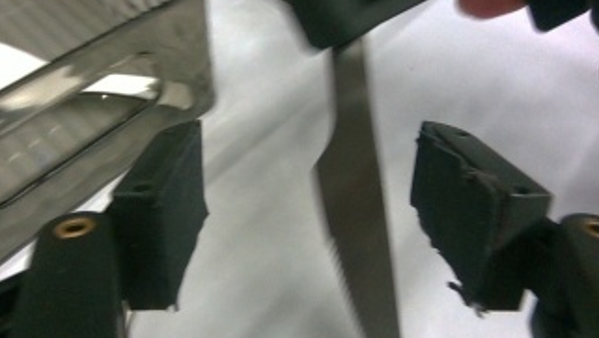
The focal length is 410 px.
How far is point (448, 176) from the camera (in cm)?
8.7
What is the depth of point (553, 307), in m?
0.065
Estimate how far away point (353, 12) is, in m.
0.099
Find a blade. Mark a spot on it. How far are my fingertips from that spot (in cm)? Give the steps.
Where the fingertips would meet: pixel (307, 166), depth ≈ 11.4 cm
Blade: pixel (348, 169), depth ≈ 11.5 cm
Ahead = object depth - fingertip depth = 11.5 - 11.4 = 0.1 cm
Right of the fingertips ≈ 1.2 cm
Down from the fingertips ≈ 0.1 cm
Total distance = sqrt(ahead^2 + right^2 + down^2) = sqrt(0.1^2 + 1.2^2 + 0.1^2) = 1.2 cm
